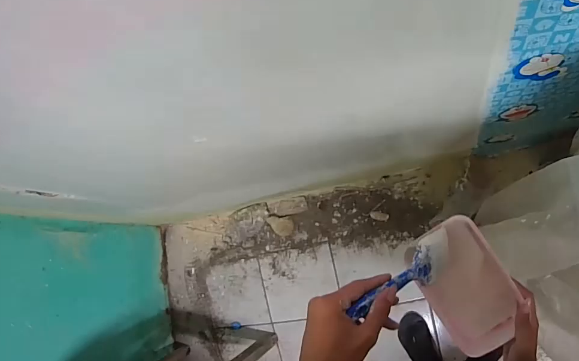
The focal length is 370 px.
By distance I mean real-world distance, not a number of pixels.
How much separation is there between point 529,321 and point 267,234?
3.640 feet

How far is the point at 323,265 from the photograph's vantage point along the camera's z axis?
1318 millimetres

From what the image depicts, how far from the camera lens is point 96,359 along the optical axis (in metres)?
1.126

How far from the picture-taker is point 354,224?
128.5cm

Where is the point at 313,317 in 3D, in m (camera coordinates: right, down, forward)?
(0.019, 0.134, 0.346)

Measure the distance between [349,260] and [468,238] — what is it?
0.818 metres

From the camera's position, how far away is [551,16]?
0.317 metres

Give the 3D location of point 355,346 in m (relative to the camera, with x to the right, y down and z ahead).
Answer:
(0.056, 0.160, 0.327)

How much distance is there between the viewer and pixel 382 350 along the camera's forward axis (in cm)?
118.0

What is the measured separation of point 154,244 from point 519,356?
146.4 cm

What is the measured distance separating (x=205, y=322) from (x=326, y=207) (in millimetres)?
765

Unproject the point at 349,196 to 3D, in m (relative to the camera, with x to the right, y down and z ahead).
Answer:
(0.213, 0.059, 1.298)

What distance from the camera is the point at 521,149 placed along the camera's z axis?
1.059 meters

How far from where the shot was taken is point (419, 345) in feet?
3.516

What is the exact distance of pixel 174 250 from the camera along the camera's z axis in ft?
5.324

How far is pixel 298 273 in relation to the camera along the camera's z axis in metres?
1.357

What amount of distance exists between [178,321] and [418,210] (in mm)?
1174
